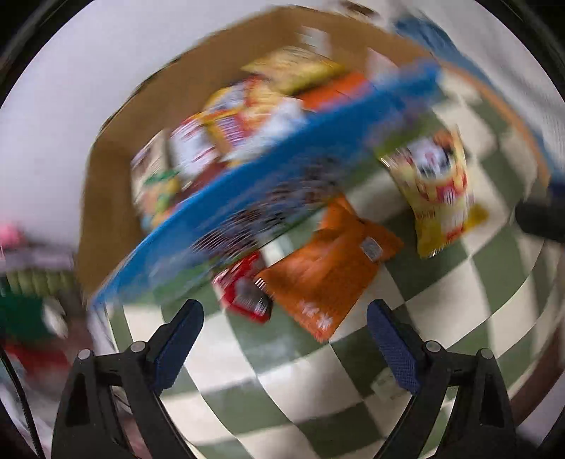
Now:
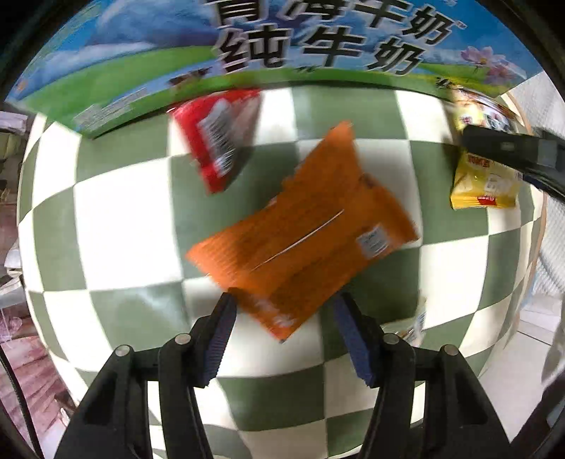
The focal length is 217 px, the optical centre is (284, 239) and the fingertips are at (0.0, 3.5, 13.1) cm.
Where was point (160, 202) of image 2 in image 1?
[230, 338]
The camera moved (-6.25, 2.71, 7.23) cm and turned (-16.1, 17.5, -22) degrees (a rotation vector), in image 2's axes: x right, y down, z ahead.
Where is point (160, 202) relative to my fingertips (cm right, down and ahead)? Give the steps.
Match in image 1: (230, 338)
Lens distortion: too large to triangulate
Depth by eye ~ 11.2 cm
Right of the camera ~ -7.3 cm
Down from the camera ~ -2.1 cm
Offset = (right, down, depth) - fingertips = (-7.3, -2.1, 11.2) - (0.0, 3.5, 13.1) = (-7.3, -5.6, -1.9) cm
Would closing now pinch that exact spot? no
